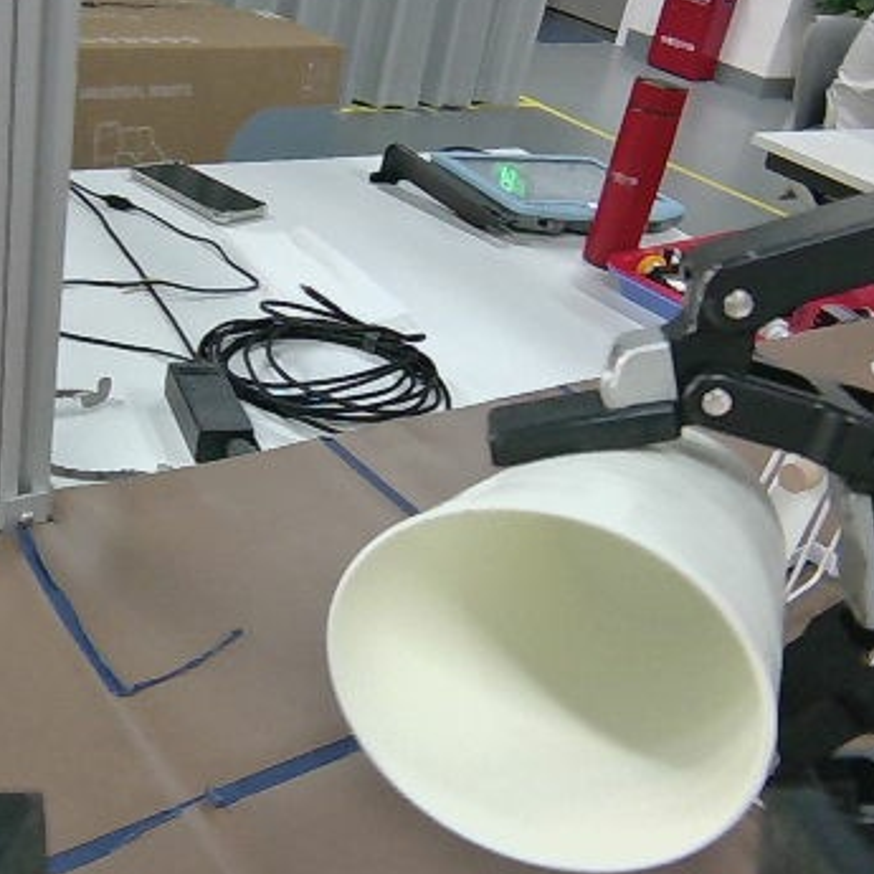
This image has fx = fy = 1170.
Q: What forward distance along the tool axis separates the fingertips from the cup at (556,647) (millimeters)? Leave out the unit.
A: 92
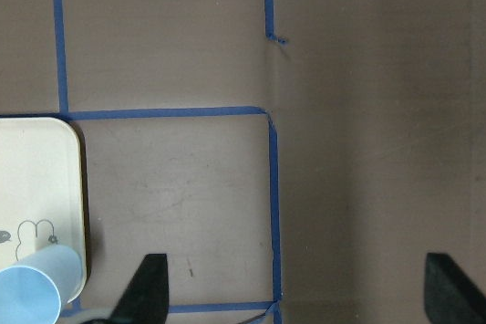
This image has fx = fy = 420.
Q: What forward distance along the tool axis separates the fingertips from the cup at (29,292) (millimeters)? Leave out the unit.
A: 291
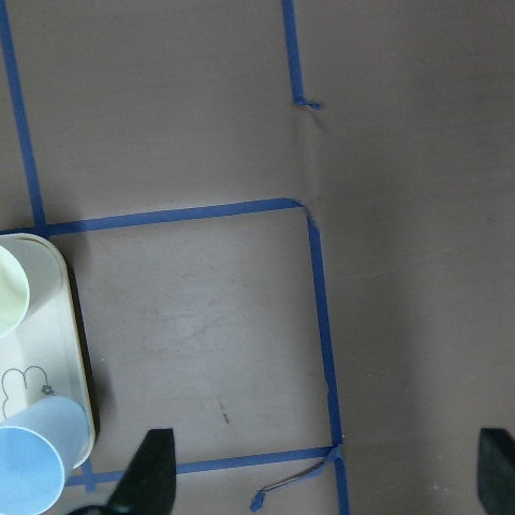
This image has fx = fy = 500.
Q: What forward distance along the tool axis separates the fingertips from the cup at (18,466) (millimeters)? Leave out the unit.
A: 251
